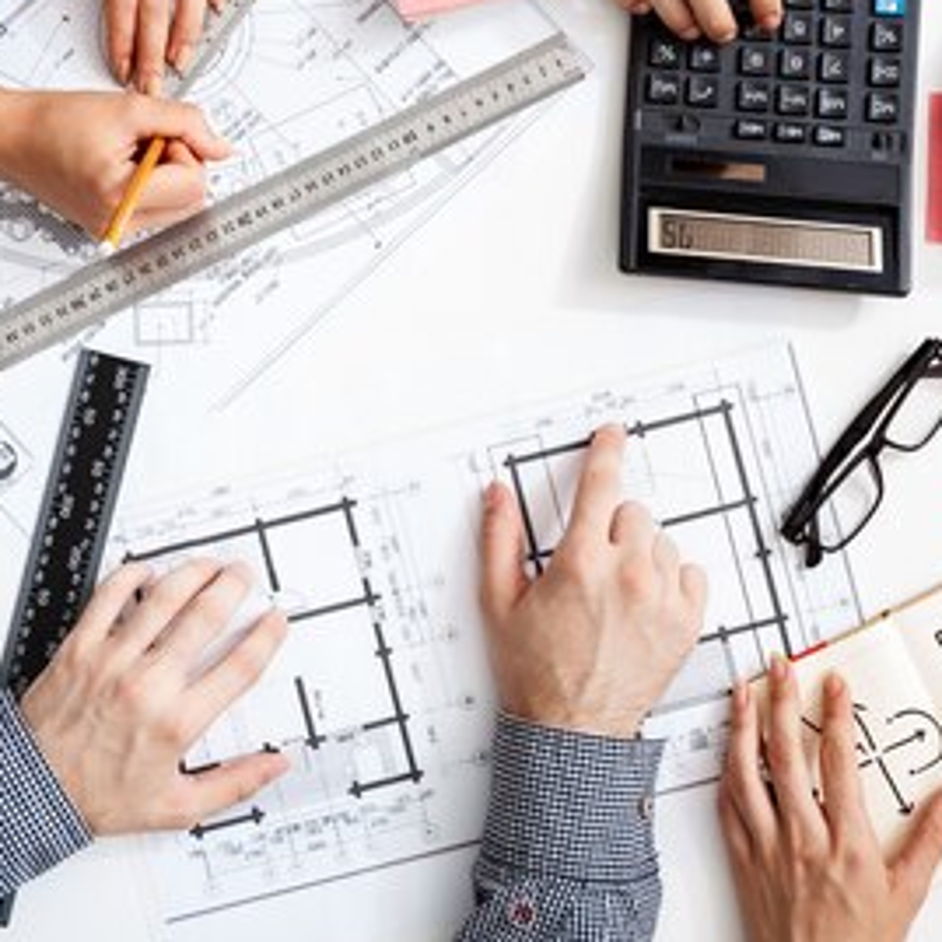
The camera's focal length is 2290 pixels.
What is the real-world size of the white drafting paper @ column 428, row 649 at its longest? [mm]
362
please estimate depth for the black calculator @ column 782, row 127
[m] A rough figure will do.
1.03
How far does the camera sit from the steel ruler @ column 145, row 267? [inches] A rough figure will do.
41
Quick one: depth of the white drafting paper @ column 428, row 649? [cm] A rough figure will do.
104
